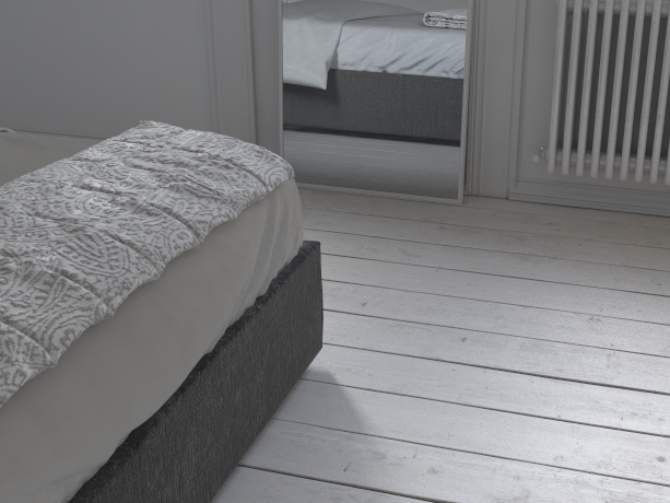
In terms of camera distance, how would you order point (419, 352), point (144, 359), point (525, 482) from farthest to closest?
point (419, 352), point (525, 482), point (144, 359)

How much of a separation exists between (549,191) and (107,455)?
2.24 meters

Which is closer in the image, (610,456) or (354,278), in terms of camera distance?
(610,456)

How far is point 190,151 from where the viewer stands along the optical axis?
6.42 feet

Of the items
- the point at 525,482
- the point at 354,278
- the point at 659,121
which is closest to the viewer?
the point at 525,482

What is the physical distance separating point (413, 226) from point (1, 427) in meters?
2.03

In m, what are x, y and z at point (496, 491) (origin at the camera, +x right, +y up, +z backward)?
(0.32, -0.47, -1.88)

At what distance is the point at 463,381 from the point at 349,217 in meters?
1.07

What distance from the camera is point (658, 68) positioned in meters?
3.04

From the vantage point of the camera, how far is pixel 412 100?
3.25 m

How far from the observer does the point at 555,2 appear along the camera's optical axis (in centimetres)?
307

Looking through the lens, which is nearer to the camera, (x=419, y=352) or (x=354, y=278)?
(x=419, y=352)

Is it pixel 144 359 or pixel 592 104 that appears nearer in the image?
pixel 144 359

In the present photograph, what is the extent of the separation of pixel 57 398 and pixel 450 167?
2.16 meters

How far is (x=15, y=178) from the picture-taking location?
1793 millimetres

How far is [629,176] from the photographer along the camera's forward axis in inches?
126

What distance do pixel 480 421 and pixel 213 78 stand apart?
1.93 meters

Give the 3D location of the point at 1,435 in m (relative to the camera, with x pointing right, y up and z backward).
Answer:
(-0.41, -0.22, -1.23)

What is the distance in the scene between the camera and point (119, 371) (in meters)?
1.42

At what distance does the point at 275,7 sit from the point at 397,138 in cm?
63

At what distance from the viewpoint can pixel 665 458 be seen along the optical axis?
1.96m

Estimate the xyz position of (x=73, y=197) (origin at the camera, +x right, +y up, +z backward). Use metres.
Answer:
(-0.44, 0.09, -1.68)

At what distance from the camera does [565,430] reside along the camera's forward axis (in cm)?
207
